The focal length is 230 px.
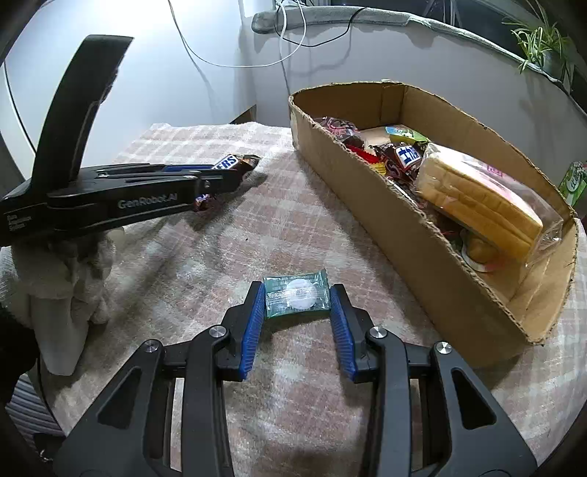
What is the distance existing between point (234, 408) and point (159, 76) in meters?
0.527

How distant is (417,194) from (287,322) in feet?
0.376

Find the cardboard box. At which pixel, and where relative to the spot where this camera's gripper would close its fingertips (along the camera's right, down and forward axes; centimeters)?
[422, 235], offset (5.5, -3.5, -4.2)

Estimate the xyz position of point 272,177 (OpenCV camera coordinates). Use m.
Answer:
(-0.021, -0.050, 0.203)

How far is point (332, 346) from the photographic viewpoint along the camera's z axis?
0.113 meters

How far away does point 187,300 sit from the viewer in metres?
0.135

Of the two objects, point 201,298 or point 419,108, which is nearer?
point 201,298

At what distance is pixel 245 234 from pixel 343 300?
0.305 ft

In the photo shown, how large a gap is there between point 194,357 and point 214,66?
2.038ft

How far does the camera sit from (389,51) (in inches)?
15.12

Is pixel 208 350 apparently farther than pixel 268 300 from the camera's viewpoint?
No

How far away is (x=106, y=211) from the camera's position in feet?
0.226

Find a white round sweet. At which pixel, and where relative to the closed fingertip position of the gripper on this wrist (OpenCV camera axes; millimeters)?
(296,296), offset (0, -1, -10)

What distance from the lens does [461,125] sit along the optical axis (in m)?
0.171

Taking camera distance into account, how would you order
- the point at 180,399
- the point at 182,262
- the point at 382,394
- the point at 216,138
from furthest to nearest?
the point at 216,138 > the point at 182,262 > the point at 180,399 > the point at 382,394

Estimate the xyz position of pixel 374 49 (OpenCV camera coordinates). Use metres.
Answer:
(0.196, -0.450, 0.397)

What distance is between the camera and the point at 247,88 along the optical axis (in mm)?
589

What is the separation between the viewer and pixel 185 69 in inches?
14.39

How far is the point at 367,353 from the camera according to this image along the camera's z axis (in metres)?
0.069
